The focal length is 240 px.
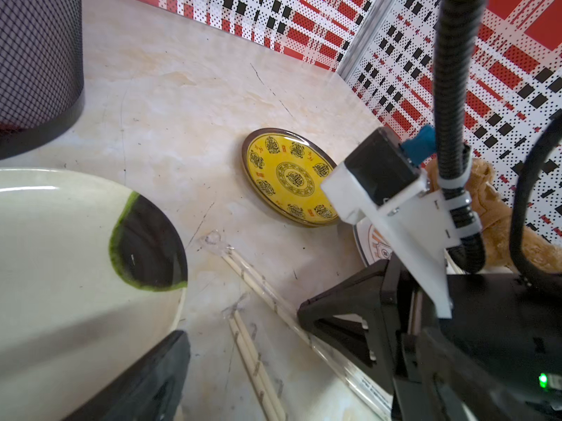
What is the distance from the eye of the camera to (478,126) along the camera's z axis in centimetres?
51.9

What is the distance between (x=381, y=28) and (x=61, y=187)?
810mm

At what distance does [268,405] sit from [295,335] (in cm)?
4.6

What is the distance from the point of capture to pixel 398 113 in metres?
0.658

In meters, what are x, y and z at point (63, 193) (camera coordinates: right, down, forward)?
(-0.141, -0.011, 0.169)

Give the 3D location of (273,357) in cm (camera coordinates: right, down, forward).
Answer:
(-0.4, 9.7, 16.9)

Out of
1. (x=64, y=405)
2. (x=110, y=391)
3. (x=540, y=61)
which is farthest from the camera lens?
(x=540, y=61)

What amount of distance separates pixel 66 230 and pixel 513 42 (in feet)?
2.524

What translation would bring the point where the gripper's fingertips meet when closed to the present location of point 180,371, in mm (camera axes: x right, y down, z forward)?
(-47, 9, 2)

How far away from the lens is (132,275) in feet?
0.533

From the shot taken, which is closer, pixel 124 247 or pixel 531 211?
pixel 124 247

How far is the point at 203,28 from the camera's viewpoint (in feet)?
1.504

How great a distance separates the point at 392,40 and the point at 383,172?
73.5cm

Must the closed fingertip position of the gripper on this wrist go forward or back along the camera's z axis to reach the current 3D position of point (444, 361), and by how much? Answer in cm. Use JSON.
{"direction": "back", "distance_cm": 2.5}

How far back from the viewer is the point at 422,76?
595 mm

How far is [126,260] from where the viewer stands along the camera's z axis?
0.166 meters

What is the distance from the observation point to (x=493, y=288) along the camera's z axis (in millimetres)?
116

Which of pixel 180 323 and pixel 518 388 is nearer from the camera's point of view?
pixel 518 388

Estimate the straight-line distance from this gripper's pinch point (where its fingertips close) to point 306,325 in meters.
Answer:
0.098

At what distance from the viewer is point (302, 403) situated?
0.522ft

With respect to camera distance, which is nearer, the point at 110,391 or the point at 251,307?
the point at 110,391

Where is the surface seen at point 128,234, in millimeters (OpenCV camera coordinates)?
(-105, 16, 175)

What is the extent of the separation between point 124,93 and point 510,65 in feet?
2.314

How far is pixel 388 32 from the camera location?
25.43 inches

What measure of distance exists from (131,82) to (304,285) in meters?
0.281

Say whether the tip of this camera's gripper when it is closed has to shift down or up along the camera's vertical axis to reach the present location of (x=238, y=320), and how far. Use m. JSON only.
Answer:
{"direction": "down", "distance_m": 0.025}

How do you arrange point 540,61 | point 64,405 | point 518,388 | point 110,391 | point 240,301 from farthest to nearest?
point 540,61
point 240,301
point 64,405
point 518,388
point 110,391
